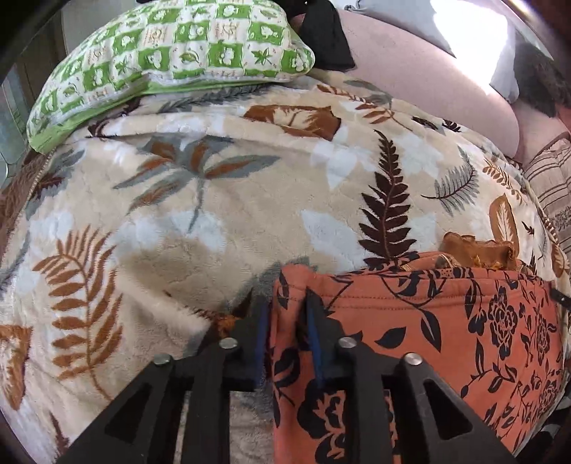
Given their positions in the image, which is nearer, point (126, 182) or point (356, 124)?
point (126, 182)

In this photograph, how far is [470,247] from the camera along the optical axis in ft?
0.545

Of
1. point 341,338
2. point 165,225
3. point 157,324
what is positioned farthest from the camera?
point 165,225

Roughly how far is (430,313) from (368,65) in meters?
0.429

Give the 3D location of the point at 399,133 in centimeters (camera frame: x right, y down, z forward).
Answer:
(18.0, -17.6, 27.7)

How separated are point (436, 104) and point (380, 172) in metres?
0.336

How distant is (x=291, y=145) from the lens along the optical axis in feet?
0.704

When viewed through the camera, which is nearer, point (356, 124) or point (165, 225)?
point (165, 225)

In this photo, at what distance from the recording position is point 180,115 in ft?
0.659

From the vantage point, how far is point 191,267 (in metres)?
0.147

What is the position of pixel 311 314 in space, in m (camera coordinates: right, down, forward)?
(0.013, 0.033, 0.099)

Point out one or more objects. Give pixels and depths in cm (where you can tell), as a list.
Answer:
- green-and-white checked pillow (171, 61)
- orange floral garment (446, 339): 11.2 cm
- plush cream blanket (250, 200): 18.3 cm

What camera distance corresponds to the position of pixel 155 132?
0.669ft

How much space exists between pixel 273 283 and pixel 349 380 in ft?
0.312

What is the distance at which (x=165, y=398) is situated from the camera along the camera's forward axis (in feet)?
0.161

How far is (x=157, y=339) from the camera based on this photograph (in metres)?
0.116

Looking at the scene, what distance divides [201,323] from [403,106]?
1.597ft

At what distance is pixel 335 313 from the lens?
0.123 metres
